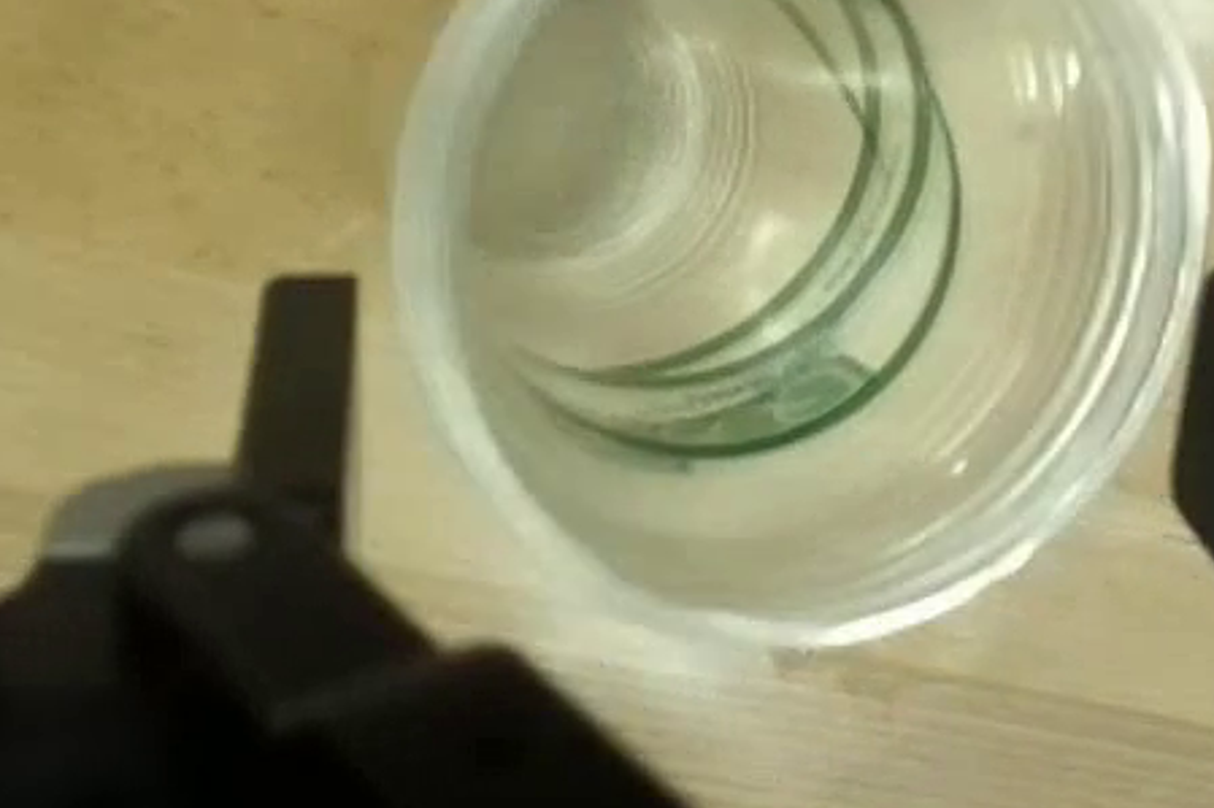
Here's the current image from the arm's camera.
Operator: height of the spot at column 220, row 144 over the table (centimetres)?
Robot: 0.0 centimeters
